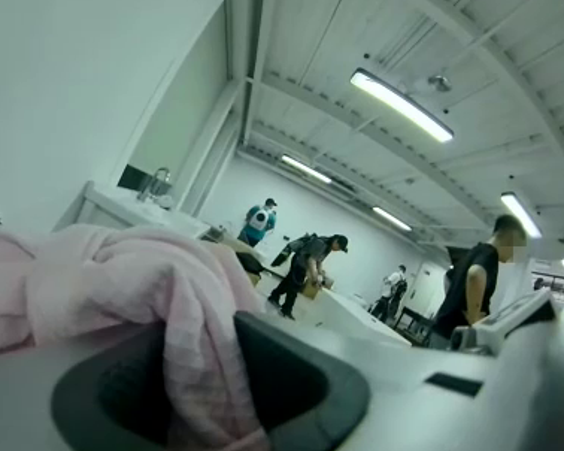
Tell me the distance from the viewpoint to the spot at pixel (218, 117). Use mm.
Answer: Depth: 2426 mm.
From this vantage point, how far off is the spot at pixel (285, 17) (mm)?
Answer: Maybe 1685 mm.
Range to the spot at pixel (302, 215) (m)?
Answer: About 4.562 m from the camera.
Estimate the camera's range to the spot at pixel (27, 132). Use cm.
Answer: Around 32.1 cm.
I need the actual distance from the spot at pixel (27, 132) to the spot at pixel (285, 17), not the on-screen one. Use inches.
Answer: About 91.6 in.
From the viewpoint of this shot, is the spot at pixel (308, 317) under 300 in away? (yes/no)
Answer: yes
